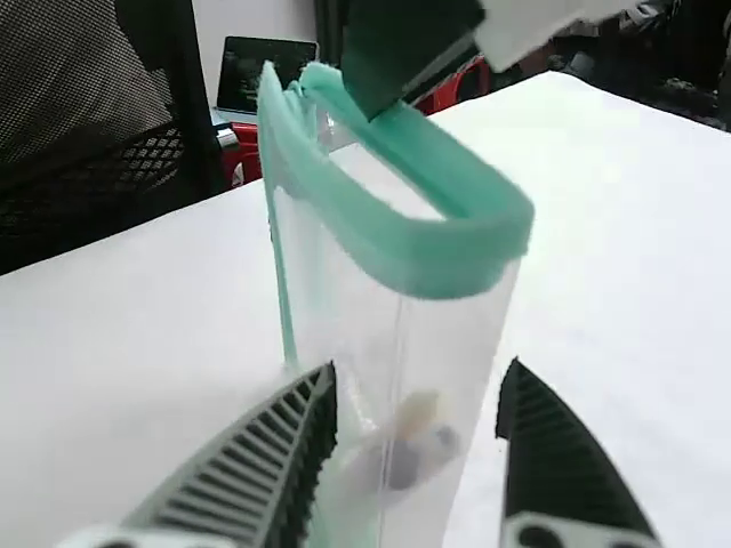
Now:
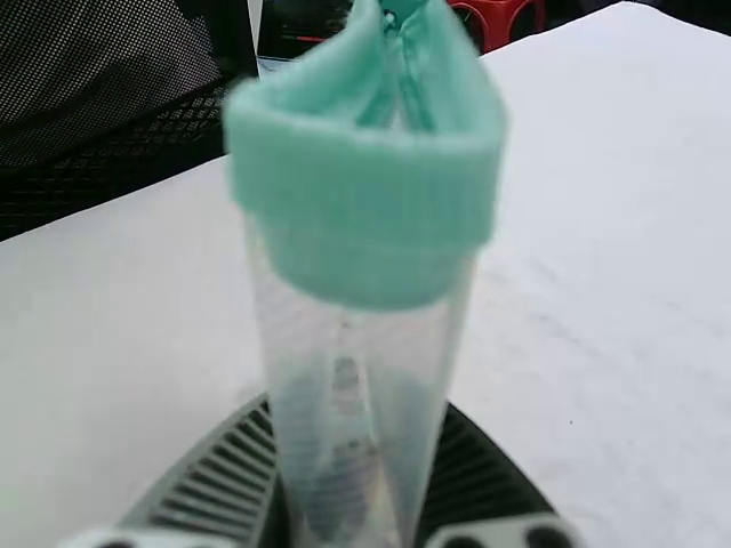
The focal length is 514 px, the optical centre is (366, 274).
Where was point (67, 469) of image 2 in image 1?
[53, 527]
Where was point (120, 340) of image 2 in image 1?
[103, 404]
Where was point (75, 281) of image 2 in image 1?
[61, 349]
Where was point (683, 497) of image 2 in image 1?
hidden
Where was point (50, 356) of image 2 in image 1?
[37, 421]
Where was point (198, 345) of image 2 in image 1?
[177, 406]
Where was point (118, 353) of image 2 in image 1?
[101, 416]
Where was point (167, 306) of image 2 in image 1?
[148, 371]
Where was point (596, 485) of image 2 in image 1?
hidden
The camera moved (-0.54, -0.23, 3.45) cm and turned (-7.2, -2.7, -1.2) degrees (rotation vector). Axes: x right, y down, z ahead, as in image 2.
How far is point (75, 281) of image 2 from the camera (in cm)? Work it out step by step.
Same point in image 1: (61, 349)
Lens distortion: small
Without the rotation = (61, 349) rotated by (7.2, 2.7, 1.2) degrees = (95, 277)
Shift in x = 95 - 75 = 20 px
Pixels from centre = 95 - 366 = -271 px
Depth = (focal length × move right - pixels from centre × move ahead) / shift = (514 × (-0.54) - (-271) × 3.45) / 20 = (-277.56 - (-934.95)) / 20 = 657.39 / 20 = 32.9 cm
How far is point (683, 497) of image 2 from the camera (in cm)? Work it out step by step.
Same point in image 1: hidden, so can't triangulate
Estimated depth ≈ 21.9 cm
